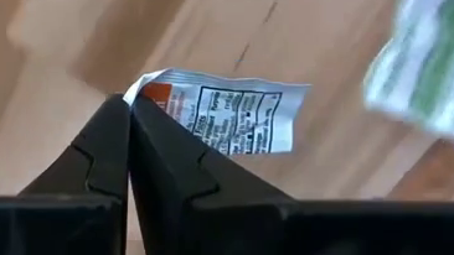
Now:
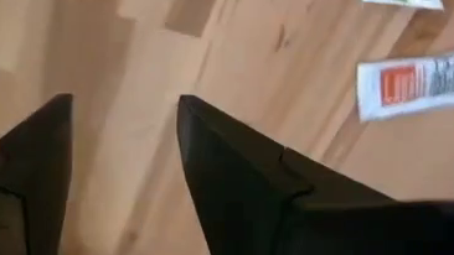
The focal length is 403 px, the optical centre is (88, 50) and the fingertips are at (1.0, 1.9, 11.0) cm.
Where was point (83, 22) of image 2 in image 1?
out of view
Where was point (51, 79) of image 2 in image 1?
out of view
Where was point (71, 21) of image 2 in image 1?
out of view
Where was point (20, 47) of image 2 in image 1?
out of view
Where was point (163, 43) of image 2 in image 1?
[65, 96]
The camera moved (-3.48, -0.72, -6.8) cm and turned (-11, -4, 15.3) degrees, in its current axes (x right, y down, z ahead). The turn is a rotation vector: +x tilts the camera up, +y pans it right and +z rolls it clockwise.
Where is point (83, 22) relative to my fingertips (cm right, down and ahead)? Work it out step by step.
Same point in image 1: out of view, so can't triangulate
Estimated depth ≈ 20.2 cm
Right of the camera = (x - centre x) × depth / focal length = (83 - 88) × 20.2 / 403 = -0.3 cm
Down from the camera = (y - centre y) × depth / focal length = (22 - 50) × 20.2 / 403 = -1.4 cm
Offset = (right, down, depth) - fingertips = (-0.3, -1.4, 20.2) - (1.0, 1.9, 11.0) = (-1.3, -3.3, 9.2) cm
Between the fingers? no
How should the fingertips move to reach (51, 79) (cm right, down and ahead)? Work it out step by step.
Same point in image 1: out of view, so can't triangulate
Estimated depth ≈ 21.8 cm
Right of the camera = (x - centre x) × depth / focal length = (51 - 88) × 21.8 / 403 = -2.0 cm
Down from the camera = (y - centre y) × depth / focal length = (79 - 50) × 21.8 / 403 = 1.6 cm
Offset = (right, down, depth) - fingertips = (-2.0, 1.6, 21.8) - (1.0, 1.9, 11.0) = (-3.0, -0.3, 10.8) cm
Between the fingers? no
